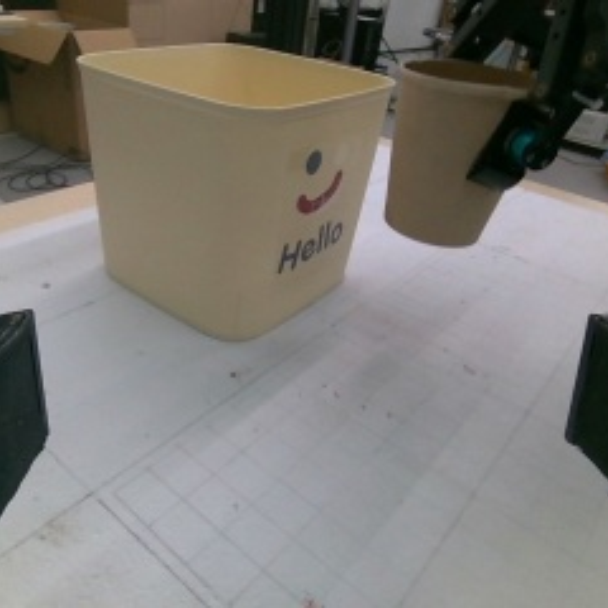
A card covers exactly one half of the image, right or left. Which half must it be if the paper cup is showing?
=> Left.
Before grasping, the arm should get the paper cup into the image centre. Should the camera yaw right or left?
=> Right.
